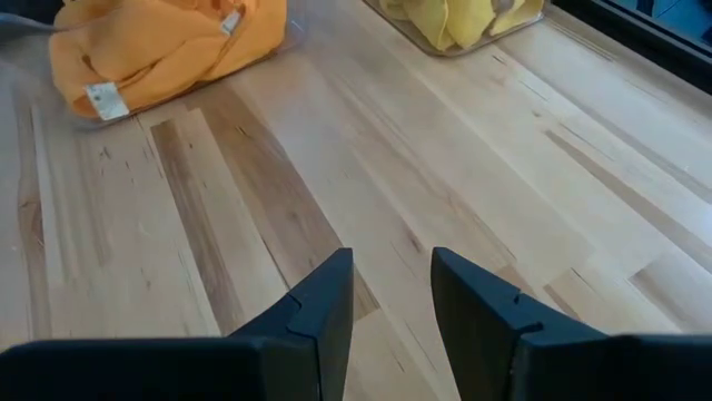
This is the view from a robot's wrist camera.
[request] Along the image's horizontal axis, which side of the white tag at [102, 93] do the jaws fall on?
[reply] right
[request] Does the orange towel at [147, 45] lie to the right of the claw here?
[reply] no
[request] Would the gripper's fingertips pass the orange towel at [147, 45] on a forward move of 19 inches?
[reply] yes
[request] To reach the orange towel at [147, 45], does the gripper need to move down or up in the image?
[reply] up
